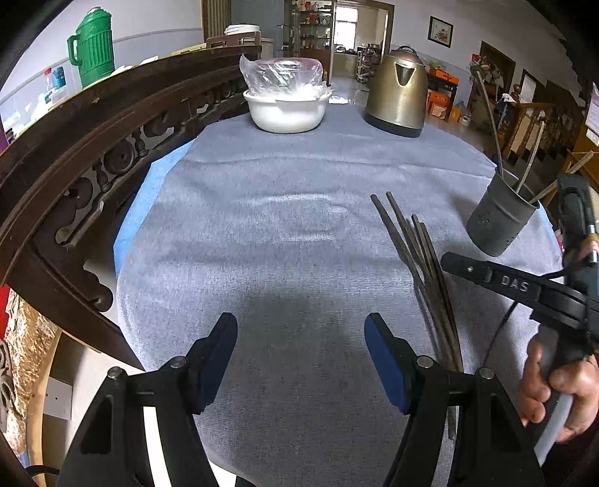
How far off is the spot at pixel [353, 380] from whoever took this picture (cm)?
Approximately 15.2 centimetres
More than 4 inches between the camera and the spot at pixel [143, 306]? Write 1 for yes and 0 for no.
1
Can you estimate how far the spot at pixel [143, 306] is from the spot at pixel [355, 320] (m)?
Approximately 0.195 metres
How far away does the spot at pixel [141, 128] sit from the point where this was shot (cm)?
Approximately 28.5 centimetres
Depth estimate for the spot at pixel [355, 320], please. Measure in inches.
Approximately 7.2 inches
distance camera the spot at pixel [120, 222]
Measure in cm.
Approximately 29.5 centimetres
